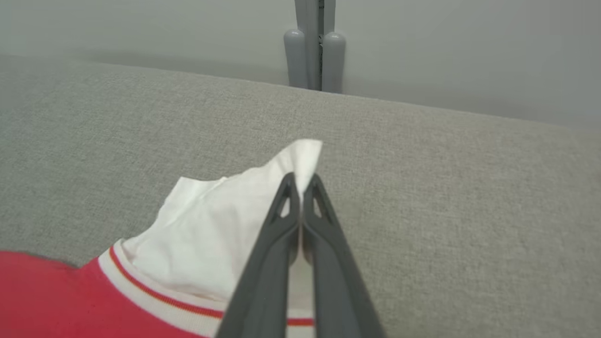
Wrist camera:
Query: Depth reading at the surface at x=152, y=3 in cm? Reply in plain English.
Result: 50.6 cm from the camera.
Query: Which is at a greater distance from the camera, the surface at x=374, y=280 or the surface at x=596, y=150? Reply in plain English.
Result: My answer is the surface at x=596, y=150.
Query: Compute the depth of the surface at x=319, y=19 in camera coordinates. (Unit: cm) Reply in plain English.
Result: That's 47.7 cm.
Query: Tell me the distance between the surface at x=360, y=234 and the surface at x=582, y=187. (Unit: cm) Reply in plain English.
Result: Looks like 16.9 cm.
Query: Which of the two, the surface at x=360, y=234 or the surface at x=157, y=156, is further from the camera? Reply in plain English.
Result: The surface at x=157, y=156 is the more distant one.
